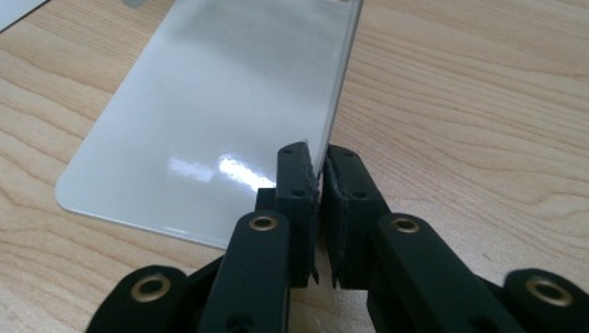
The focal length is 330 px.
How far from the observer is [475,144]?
12.9 centimetres

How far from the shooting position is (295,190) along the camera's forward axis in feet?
0.255

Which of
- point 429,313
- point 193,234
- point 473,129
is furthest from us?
point 473,129

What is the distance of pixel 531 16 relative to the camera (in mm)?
171

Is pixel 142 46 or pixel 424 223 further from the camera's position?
pixel 142 46

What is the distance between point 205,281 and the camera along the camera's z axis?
2.54 inches

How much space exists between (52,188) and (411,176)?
12.5 cm

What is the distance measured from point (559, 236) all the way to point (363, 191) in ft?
0.269

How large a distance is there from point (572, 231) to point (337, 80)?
0.326 feet

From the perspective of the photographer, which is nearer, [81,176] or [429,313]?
[429,313]

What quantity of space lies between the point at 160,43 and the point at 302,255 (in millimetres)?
123

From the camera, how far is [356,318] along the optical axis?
0.313 feet

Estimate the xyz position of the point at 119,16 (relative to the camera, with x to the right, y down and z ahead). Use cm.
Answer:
(-8.5, -7.3, 15.8)

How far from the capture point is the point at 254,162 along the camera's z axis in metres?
0.120

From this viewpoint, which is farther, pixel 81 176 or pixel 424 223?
pixel 81 176

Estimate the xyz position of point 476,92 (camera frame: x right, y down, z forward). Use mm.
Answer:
(78, -32, 142)

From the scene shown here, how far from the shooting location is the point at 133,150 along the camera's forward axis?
0.120 meters

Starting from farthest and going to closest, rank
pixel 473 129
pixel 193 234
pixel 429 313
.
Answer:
pixel 473 129
pixel 193 234
pixel 429 313

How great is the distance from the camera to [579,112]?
13.9cm

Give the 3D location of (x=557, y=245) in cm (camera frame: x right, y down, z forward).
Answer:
(8.6, 2.6, 11.0)

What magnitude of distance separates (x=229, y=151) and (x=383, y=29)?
0.099 meters

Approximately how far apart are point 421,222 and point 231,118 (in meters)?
0.084

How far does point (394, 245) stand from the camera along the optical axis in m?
0.063
